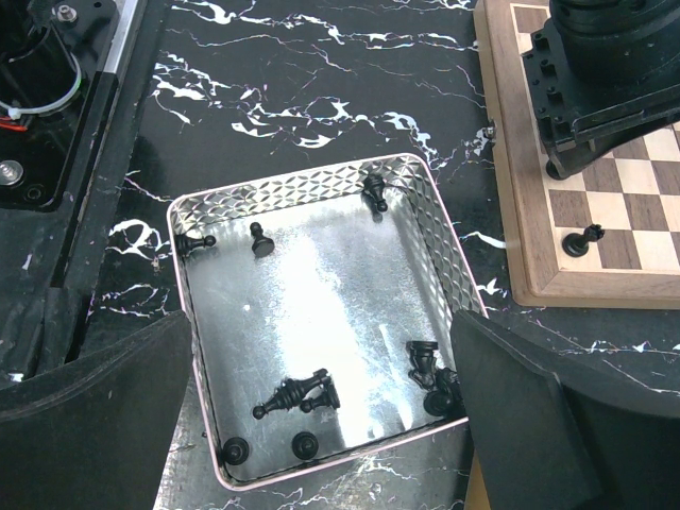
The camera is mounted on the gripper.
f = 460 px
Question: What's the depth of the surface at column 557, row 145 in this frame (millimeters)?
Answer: About 260 millimeters.

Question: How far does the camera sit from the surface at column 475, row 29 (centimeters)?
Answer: About 42.8 centimeters.

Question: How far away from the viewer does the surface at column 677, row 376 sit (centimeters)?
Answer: About 33.1 centimeters.

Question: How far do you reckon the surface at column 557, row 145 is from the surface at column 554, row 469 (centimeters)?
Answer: About 21.9 centimeters.

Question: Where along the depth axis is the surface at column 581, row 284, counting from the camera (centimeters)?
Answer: About 31.9 centimeters.

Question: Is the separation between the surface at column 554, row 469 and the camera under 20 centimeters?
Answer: Yes.

